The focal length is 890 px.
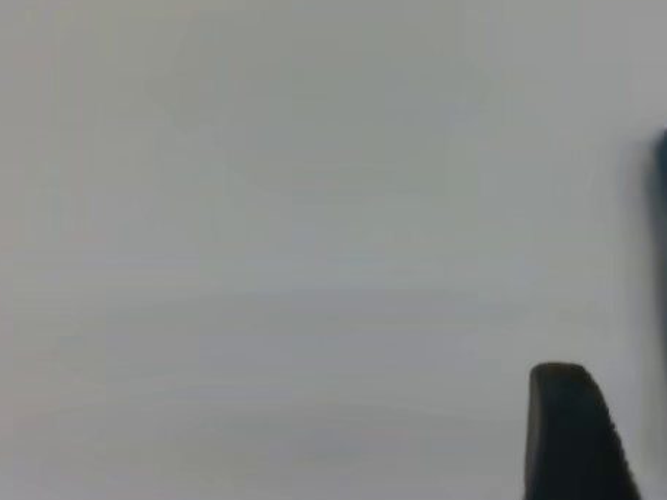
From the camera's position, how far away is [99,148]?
58.3cm

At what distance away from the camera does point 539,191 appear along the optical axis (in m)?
0.566

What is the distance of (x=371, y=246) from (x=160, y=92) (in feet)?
0.622

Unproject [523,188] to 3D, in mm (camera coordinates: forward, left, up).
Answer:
(567, -123, 40)

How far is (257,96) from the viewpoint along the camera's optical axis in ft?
2.008

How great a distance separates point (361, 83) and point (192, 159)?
0.131 m

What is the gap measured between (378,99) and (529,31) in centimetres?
13.6

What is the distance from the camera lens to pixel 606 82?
62.5cm

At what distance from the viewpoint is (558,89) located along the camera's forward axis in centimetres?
61.9

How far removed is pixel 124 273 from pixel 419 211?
0.593 feet

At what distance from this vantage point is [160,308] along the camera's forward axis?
0.516 m

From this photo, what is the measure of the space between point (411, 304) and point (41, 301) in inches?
8.23

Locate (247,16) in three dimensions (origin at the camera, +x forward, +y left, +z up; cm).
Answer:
(66.0, 6.3, 17.2)

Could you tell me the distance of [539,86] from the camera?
2.035ft

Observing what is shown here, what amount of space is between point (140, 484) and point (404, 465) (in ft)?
0.435

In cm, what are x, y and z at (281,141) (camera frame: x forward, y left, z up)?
(58.9, 3.4, 7.2)

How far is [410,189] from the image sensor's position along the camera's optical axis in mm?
566

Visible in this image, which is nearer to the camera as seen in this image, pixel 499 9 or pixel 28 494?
pixel 28 494

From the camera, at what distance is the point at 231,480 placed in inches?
18.03
